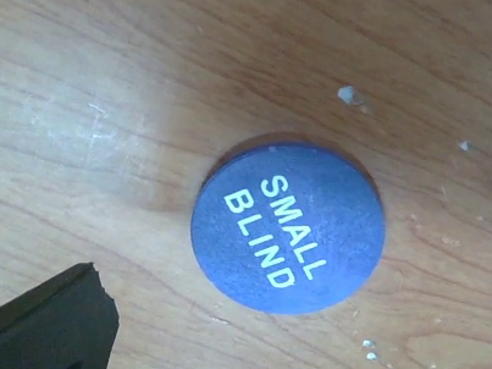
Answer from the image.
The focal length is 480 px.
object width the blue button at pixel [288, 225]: 4.7 cm.
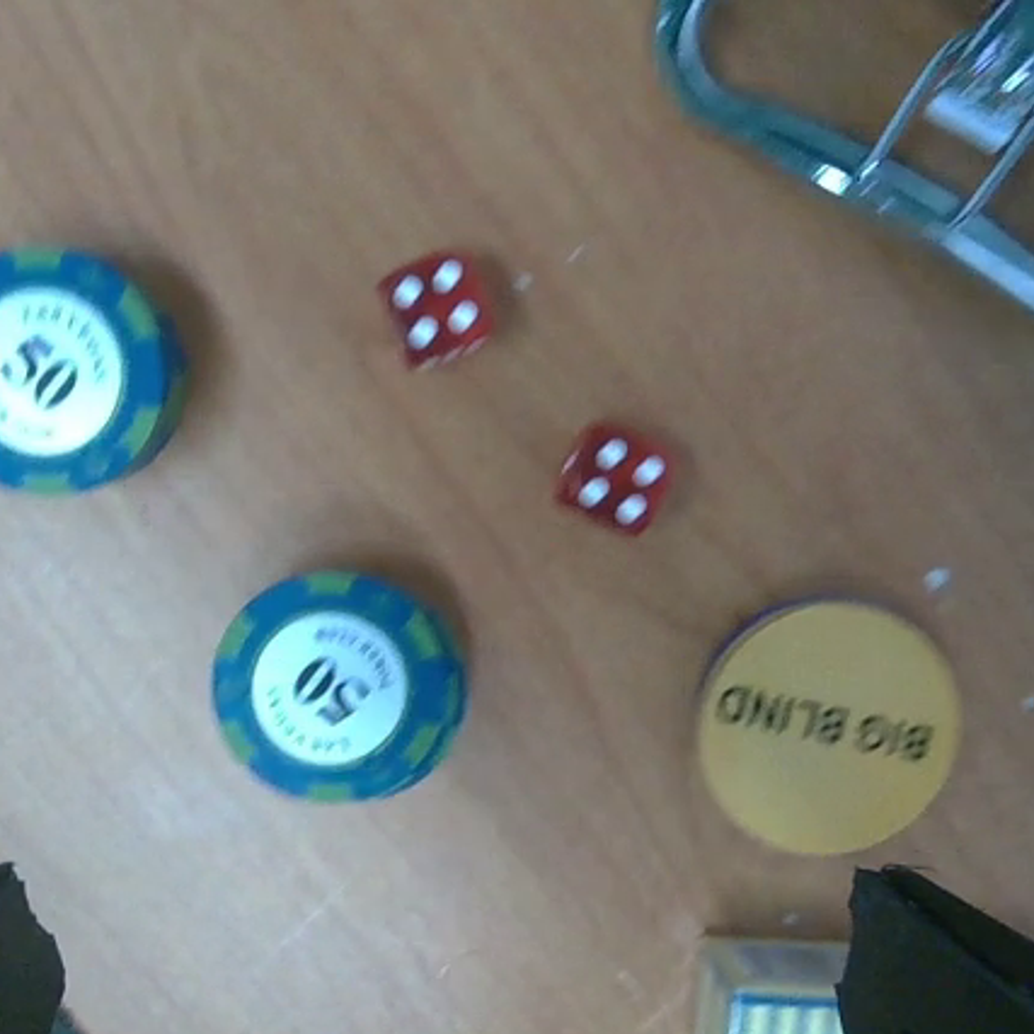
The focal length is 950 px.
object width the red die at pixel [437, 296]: 1.5 cm.
